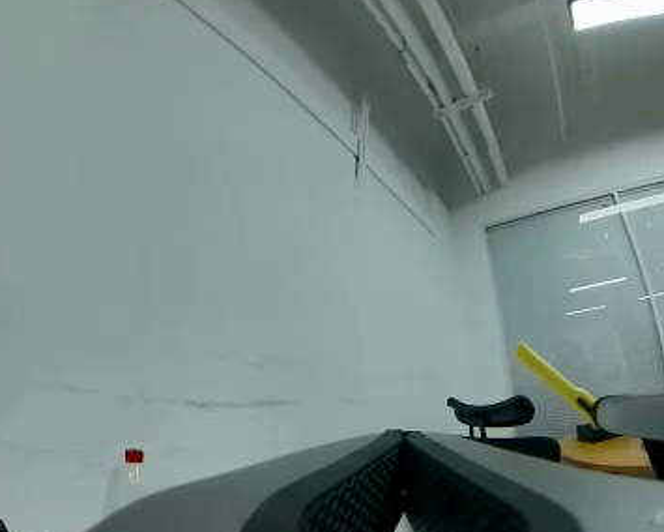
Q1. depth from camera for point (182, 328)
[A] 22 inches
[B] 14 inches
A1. A

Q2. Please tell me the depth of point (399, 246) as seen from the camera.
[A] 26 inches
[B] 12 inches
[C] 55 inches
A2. C

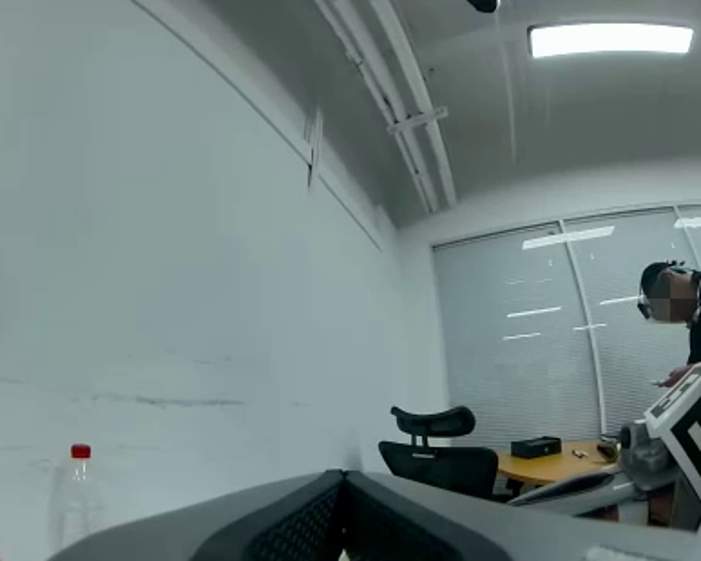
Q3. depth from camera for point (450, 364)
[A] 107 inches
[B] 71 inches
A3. B

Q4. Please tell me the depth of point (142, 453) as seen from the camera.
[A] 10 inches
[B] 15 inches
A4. B

